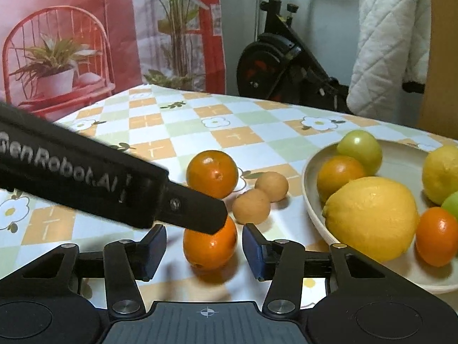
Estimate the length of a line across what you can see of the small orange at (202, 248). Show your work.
Actual size ≈ 3.5 cm
Opposite edges: (184, 255), (237, 237)
Size in pixels = √((237 − 184)² + (255 − 237)²) = 56 px
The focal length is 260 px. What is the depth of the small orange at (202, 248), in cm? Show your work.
Distance from the camera = focal length × actual size ÷ size in pixels = 260 × 3.5 ÷ 56 = 16.2 cm
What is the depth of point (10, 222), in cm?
21.4
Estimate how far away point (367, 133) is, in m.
0.215
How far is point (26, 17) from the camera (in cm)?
63.0
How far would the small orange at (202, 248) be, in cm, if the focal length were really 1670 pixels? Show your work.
Distance from the camera = focal length × actual size ÷ size in pixels = 1670 × 3.5 ÷ 56 = 104.4 cm
